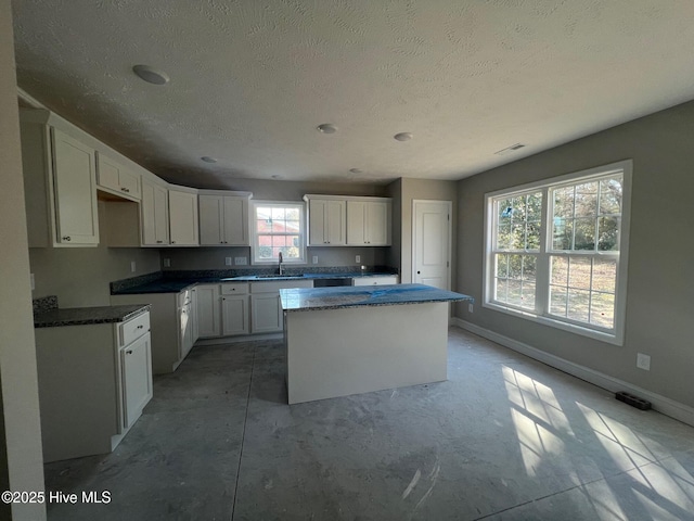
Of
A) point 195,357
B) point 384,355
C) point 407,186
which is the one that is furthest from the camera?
point 407,186

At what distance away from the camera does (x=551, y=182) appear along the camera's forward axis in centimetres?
308

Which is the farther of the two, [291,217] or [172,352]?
[291,217]

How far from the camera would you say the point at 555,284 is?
10.3 ft

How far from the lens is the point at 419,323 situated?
272 cm

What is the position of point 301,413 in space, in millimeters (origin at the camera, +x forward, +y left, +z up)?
(2285, 372, -1258)

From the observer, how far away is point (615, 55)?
5.09 feet

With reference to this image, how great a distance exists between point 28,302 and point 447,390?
288 cm

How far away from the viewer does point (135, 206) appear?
2953 mm

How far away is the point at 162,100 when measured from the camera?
2.01 meters

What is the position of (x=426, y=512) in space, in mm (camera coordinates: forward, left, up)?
(1417, -408, -1291)

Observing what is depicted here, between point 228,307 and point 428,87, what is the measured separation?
349cm

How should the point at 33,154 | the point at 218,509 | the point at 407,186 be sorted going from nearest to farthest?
the point at 218,509
the point at 33,154
the point at 407,186

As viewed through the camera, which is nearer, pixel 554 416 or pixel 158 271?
pixel 554 416

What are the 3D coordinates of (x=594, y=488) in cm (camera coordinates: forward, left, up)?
(155, -139, -128)

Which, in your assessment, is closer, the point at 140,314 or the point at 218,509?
the point at 218,509

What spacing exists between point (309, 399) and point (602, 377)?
278cm

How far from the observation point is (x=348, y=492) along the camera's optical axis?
154cm

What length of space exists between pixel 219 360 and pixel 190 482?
184 centimetres

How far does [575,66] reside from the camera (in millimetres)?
1648

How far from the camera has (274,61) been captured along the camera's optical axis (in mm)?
1595

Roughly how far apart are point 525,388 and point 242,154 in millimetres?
3849

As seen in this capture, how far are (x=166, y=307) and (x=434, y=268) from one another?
377 cm
